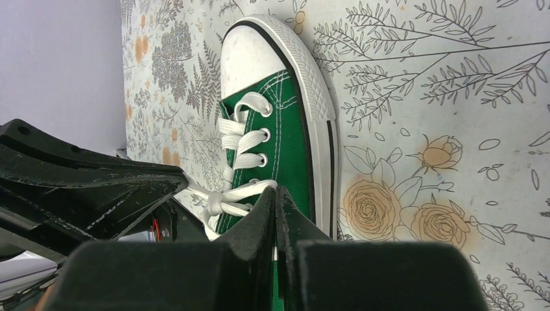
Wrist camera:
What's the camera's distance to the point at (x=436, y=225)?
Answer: It's about 0.148 m away.
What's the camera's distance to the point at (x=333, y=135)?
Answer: It's about 0.184 m away.
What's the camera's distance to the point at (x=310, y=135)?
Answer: It's about 0.178 m away.
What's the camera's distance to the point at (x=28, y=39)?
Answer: It's about 0.564 m away.
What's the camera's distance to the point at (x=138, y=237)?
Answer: It's about 0.544 m away.
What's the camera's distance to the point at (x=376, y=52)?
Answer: It's about 0.164 m away.
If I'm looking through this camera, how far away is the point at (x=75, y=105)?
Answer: About 0.641 m.
